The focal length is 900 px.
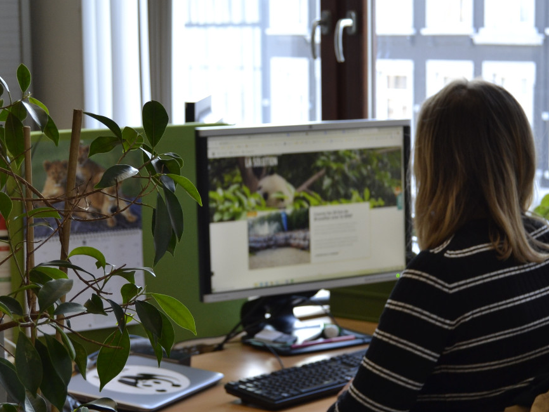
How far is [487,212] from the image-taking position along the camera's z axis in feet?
5.36

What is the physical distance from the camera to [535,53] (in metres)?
2.50

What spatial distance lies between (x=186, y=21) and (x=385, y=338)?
2.34 metres

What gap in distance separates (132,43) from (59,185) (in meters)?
1.76

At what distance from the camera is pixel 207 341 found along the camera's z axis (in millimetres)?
2194

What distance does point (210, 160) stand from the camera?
199 cm

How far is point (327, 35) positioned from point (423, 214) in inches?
58.4

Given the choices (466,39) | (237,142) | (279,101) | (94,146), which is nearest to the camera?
(94,146)

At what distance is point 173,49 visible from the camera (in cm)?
344

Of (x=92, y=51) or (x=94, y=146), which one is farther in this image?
(x=92, y=51)

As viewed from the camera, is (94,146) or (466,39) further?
(466,39)

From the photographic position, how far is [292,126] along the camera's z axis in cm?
205

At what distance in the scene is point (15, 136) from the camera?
89cm

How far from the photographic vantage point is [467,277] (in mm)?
1531

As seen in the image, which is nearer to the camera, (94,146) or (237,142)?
(94,146)

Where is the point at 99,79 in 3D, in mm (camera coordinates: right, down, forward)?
(-685, -495, 3565)

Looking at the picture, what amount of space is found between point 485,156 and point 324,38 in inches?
59.8

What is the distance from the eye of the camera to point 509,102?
1702 mm

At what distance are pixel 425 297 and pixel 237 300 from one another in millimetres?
810

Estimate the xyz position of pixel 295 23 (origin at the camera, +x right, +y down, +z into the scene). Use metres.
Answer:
(0.08, -0.65, 3.25)

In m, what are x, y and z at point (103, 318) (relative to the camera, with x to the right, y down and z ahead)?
(-0.37, 0.24, 1.95)

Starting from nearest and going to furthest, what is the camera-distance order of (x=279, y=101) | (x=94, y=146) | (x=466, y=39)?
1. (x=94, y=146)
2. (x=466, y=39)
3. (x=279, y=101)

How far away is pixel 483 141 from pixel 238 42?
1936 mm
